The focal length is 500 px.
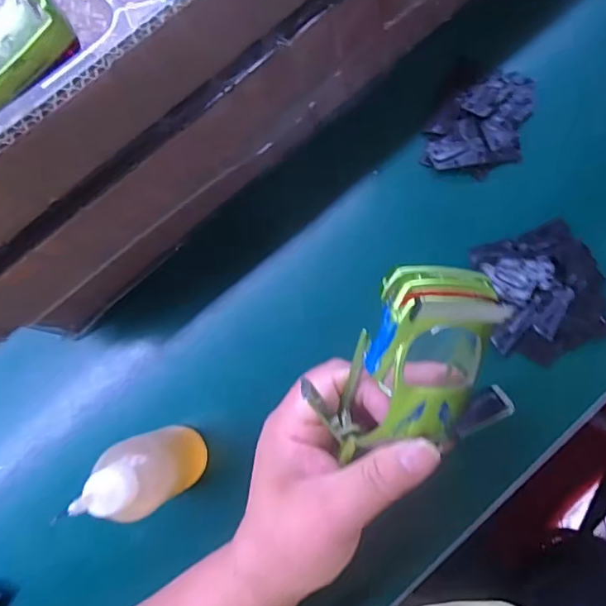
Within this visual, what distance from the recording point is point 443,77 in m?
0.32

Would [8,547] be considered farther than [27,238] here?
Yes

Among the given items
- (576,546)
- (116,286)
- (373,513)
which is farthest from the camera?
(576,546)

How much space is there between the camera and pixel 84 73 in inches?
7.62

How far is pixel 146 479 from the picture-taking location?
25.9cm

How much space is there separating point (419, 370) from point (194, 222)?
173mm

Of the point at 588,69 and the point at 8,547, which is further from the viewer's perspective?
the point at 8,547

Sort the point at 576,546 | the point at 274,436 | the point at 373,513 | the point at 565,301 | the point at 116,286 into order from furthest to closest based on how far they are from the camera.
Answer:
the point at 576,546 → the point at 116,286 → the point at 565,301 → the point at 274,436 → the point at 373,513

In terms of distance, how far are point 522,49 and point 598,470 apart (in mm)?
486

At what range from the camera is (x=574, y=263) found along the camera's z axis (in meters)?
0.29

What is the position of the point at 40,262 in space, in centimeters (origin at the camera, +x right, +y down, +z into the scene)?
(-12.0, -2.1, 25.4)

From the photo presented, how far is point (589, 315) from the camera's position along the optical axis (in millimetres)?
296

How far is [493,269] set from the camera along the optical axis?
30.5 cm

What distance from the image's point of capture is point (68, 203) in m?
0.24

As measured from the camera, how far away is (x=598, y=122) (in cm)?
31.1

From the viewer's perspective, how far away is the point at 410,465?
8.92 inches

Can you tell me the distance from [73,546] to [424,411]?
0.25 meters

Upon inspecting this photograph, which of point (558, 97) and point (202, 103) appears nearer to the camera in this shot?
point (202, 103)

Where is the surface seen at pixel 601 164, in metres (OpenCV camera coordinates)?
(0.203, -0.095, 0.312)

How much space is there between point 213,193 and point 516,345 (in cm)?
21.6

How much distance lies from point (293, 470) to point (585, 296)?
0.20 m

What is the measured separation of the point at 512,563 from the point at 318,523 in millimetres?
395

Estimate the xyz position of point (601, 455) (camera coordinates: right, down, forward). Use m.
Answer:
(0.362, 0.182, 0.580)
